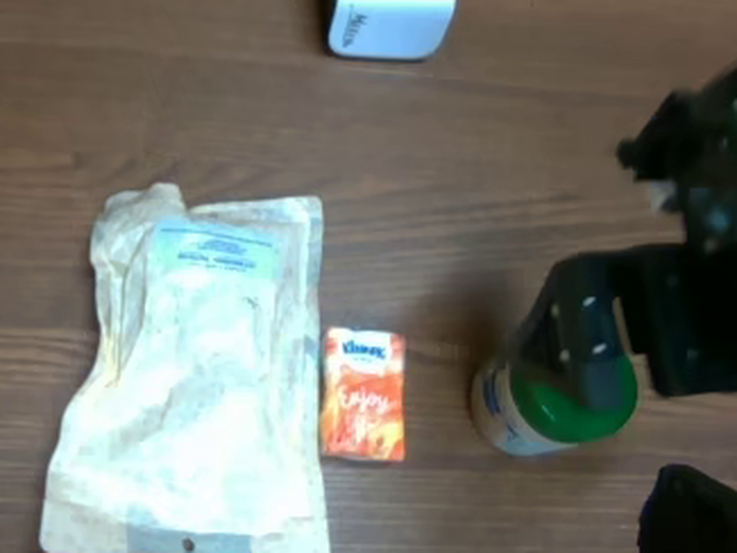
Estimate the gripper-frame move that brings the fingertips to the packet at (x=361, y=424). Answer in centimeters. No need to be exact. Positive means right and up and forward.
4, -22, 27

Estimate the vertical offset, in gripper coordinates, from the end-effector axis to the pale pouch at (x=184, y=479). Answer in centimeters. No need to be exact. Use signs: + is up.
-23

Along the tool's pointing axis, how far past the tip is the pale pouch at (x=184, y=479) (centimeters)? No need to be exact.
23

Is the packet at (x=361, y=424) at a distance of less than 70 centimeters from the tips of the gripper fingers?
Yes

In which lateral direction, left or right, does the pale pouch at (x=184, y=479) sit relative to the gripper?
left

